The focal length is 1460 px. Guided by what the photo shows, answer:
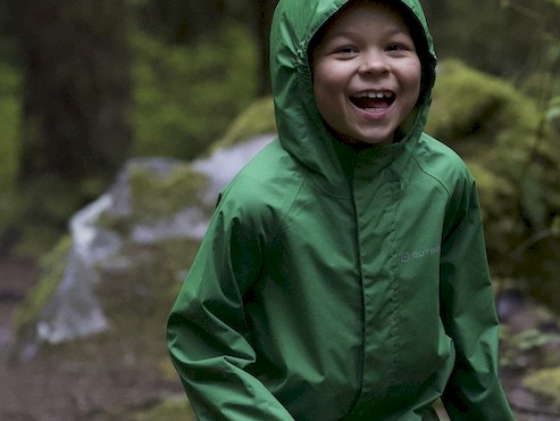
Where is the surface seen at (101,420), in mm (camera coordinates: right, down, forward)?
(-1064, 1255, 8812)

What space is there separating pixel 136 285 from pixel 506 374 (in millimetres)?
3225

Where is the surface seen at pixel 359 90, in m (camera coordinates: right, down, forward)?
(0.19, -0.28, 3.42)

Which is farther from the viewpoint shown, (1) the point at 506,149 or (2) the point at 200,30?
(2) the point at 200,30

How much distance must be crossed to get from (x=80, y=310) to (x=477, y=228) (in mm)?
6914

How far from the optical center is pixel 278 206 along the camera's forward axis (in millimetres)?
3406

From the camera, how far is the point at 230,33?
3022cm

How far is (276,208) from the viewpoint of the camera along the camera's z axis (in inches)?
134

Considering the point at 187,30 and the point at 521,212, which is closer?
the point at 521,212

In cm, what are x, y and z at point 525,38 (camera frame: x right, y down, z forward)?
(200, -140, 1187)

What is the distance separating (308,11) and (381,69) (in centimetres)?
22

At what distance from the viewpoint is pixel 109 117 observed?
19.0 m

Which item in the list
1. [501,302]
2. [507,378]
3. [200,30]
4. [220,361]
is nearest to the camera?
[220,361]

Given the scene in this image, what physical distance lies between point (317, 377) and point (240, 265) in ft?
1.03

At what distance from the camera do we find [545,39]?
9824 millimetres

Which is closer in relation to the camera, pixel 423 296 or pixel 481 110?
pixel 423 296

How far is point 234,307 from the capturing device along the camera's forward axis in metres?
3.40

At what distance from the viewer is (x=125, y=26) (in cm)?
1903

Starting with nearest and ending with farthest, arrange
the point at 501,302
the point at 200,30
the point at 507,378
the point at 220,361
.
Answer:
the point at 220,361 → the point at 507,378 → the point at 501,302 → the point at 200,30

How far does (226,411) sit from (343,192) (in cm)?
59

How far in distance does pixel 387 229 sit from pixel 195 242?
267 inches

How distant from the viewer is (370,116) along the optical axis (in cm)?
342

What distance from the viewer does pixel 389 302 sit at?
345 centimetres
